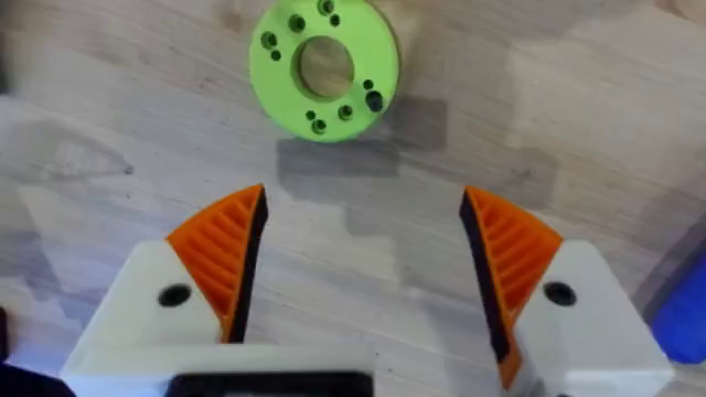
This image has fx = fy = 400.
The camera is separated from pixel <61, 99> by 276 mm.
In camera coordinates, pixel <637, 126> has a depth of 257 mm.
Ranking pixel <43, 346> and pixel <471, 156> by depth, the farther comes out as pixel <43, 346>.
Between pixel <141, 157> and pixel <577, 19>, the one that lies farther from the camera is pixel <141, 157>.
Going straight from pixel <141, 157> to pixel <61, 99> covers 63 mm.
Along the camera's viewing axis, pixel <292, 321> is 335 mm out.
